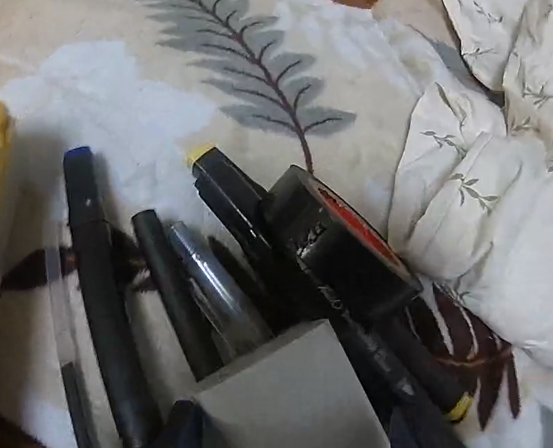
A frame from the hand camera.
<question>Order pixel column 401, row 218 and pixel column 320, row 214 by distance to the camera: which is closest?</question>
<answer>Pixel column 320, row 214.</answer>
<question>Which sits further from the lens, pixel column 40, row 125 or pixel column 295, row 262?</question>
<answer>Pixel column 40, row 125 is farther.</answer>
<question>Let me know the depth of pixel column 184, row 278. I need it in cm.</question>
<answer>Looks like 14.2 centimetres.</answer>
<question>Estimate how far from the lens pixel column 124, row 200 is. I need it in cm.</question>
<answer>Estimated at 15.9 centimetres.</answer>
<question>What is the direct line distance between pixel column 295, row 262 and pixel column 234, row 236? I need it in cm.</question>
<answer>Approximately 2.9 centimetres.</answer>
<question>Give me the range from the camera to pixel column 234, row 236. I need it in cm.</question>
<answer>I'd say 14.6 centimetres.</answer>
